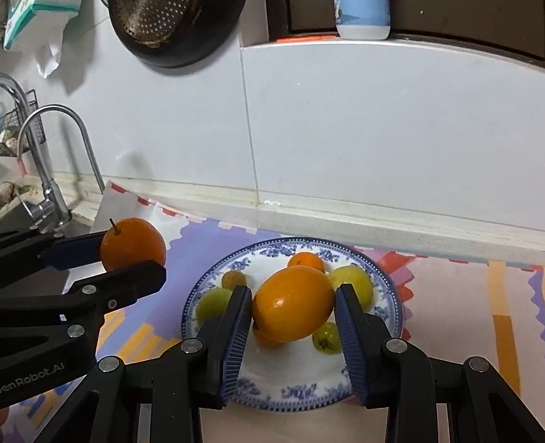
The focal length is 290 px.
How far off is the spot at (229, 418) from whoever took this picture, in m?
Depth: 0.190 meters.
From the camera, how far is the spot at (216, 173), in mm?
Somewhere near 393 millimeters.
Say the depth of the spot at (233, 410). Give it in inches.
The spot at (233, 410) sits about 7.7 inches away.
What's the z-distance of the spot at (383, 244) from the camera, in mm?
About 324 millimeters from the camera.
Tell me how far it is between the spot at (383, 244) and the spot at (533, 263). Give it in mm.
They're about 210 millimeters apart.
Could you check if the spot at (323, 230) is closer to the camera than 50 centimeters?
yes
